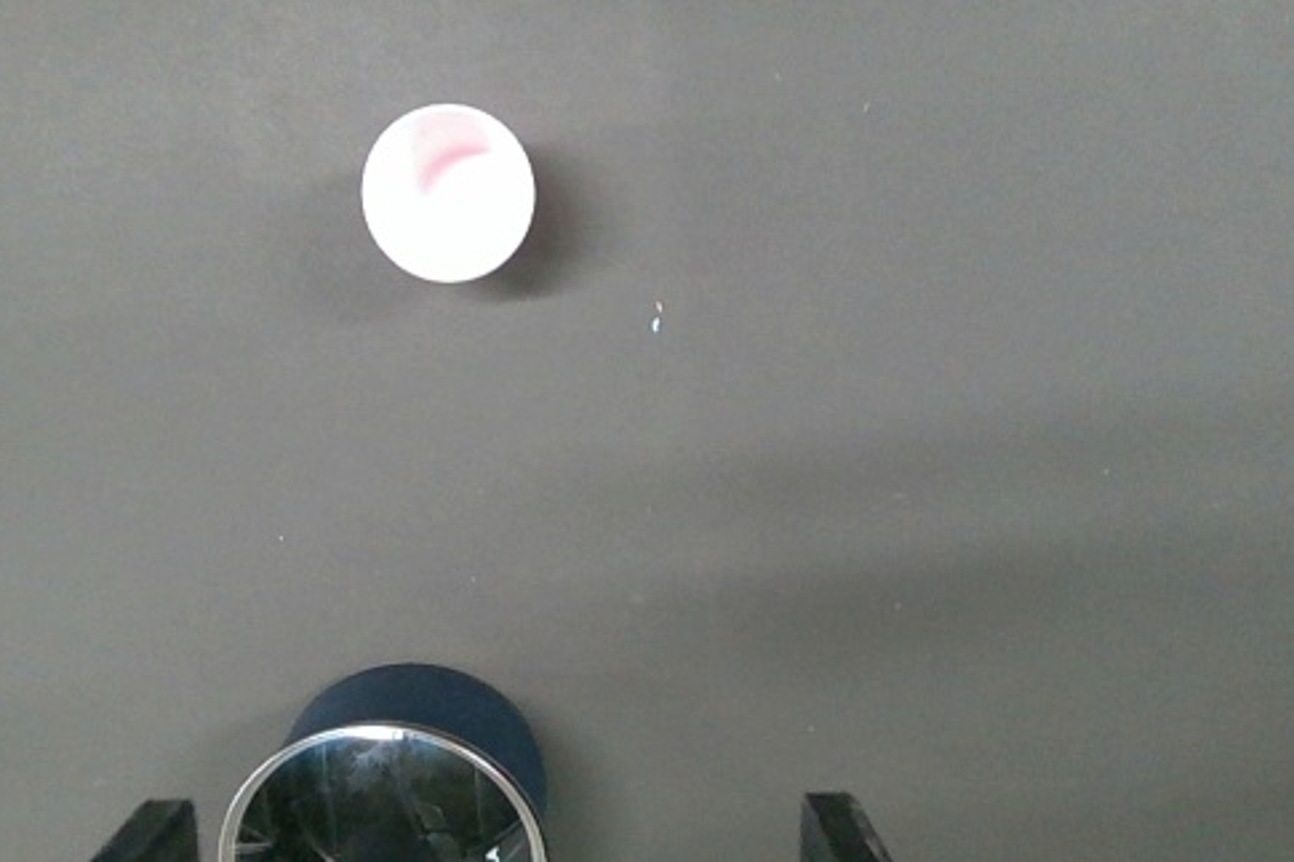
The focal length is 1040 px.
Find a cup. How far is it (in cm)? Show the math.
Location: (446, 193)
Edge pixels: (448, 105), (448, 284)
Size in the image = 284 − 105 = 179 px
Actual size ≈ 8.0 cm
Distance from the camera = focal length × actual size ÷ size in the image = 1040 × 8.0 ÷ 179 = 46.5 cm
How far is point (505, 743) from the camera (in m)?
0.563
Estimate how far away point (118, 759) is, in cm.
61.8
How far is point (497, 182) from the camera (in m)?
0.461
